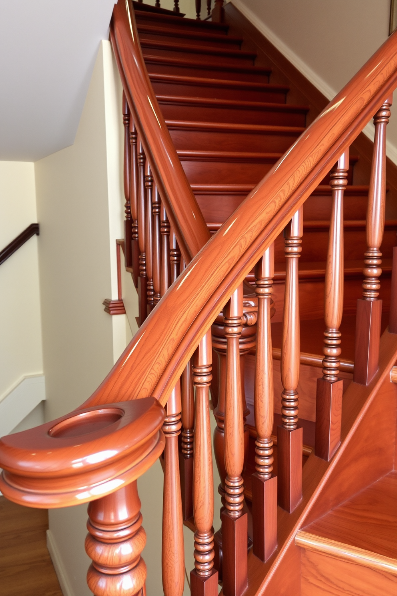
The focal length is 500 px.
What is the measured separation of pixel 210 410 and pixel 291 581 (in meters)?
0.57

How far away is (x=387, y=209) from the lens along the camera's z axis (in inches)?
99.5

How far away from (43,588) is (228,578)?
110 inches

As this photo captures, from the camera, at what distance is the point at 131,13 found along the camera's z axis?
2.00 metres

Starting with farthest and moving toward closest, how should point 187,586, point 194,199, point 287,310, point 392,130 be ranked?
point 392,130
point 187,586
point 194,199
point 287,310

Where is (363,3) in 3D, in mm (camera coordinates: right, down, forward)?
(875, -1564, 2645)

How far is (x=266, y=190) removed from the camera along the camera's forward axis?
990mm

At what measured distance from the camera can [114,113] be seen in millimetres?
2092

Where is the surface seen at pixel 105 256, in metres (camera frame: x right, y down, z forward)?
(-0.42, -0.19, 2.22)

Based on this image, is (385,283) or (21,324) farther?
(21,324)

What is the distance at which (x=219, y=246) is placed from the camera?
0.93 m

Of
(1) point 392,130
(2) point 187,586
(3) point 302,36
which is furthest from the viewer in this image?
(3) point 302,36

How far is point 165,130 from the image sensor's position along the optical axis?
5.28 feet

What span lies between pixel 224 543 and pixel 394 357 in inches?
24.3

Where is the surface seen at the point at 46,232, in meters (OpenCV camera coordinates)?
(-1.00, -0.43, 3.28)

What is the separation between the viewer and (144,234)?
5.93 feet

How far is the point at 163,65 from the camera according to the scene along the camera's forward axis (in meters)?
3.14

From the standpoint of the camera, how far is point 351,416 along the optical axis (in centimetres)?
120

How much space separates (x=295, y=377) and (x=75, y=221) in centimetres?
182

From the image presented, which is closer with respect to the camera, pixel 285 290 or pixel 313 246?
pixel 285 290

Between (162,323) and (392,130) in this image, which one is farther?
(392,130)

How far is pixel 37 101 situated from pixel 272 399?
6.51 ft

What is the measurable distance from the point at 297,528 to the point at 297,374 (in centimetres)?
33
